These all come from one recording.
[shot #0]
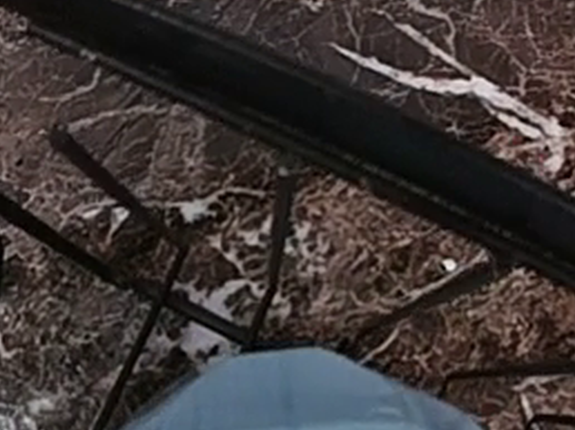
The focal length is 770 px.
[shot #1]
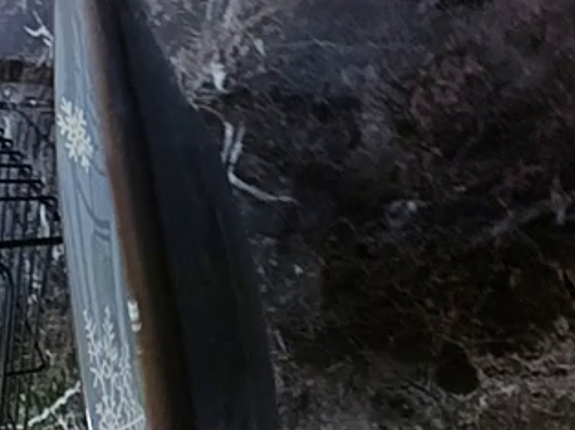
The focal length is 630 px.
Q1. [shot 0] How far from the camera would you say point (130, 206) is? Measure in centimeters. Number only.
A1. 23

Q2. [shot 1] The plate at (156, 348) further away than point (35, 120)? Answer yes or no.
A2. no

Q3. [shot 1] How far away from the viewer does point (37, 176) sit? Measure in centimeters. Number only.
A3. 46

